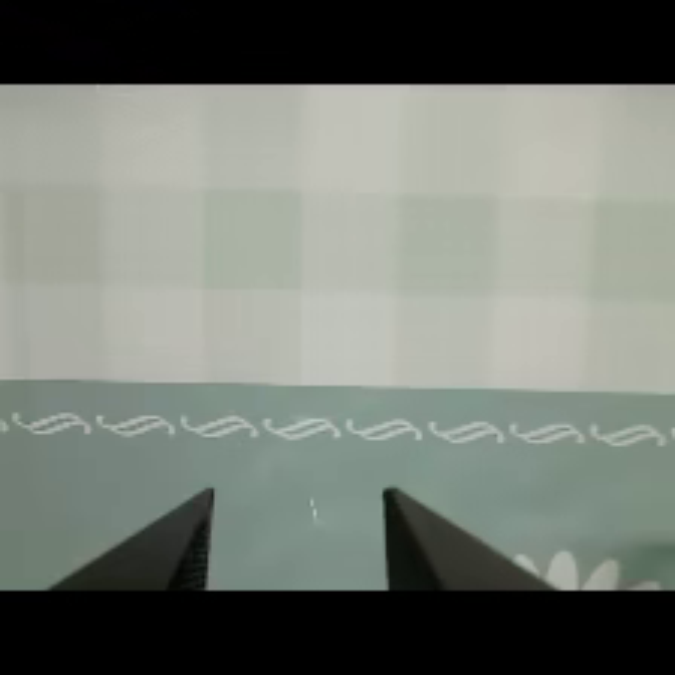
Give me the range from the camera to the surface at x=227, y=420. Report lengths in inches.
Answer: 11.9 inches.
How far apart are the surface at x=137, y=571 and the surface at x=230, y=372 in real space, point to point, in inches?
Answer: 6.5 inches.
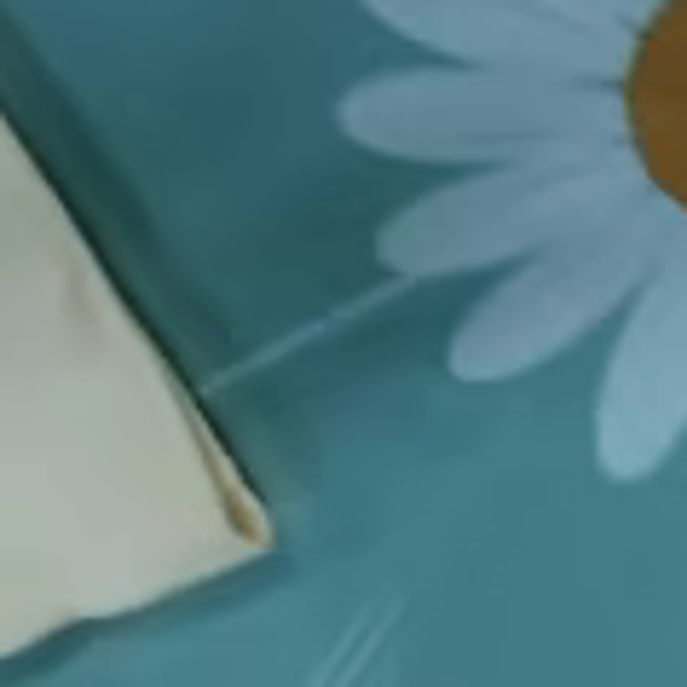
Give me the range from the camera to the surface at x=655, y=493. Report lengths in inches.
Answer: 8.7 inches.
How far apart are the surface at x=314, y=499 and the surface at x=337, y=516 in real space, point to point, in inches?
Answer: 0.2 inches.
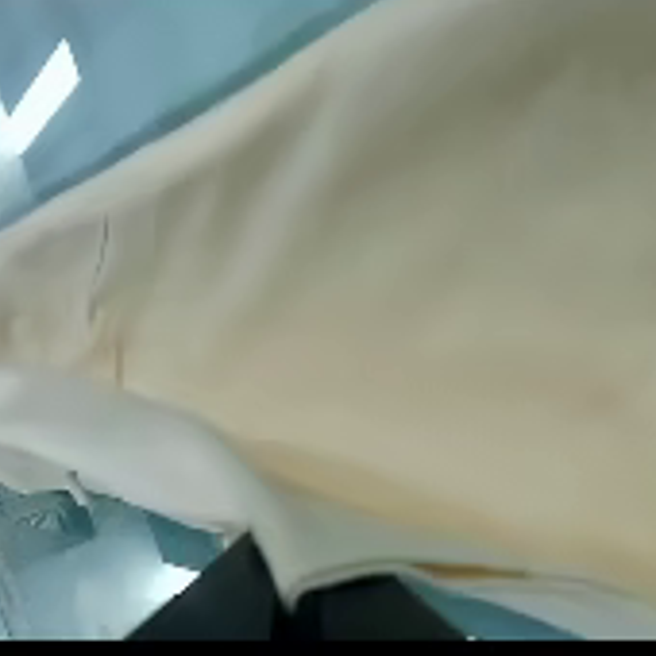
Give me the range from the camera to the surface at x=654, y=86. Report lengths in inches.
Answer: 8.0 inches.
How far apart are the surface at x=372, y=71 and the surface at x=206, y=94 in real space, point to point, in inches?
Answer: 3.8 inches.
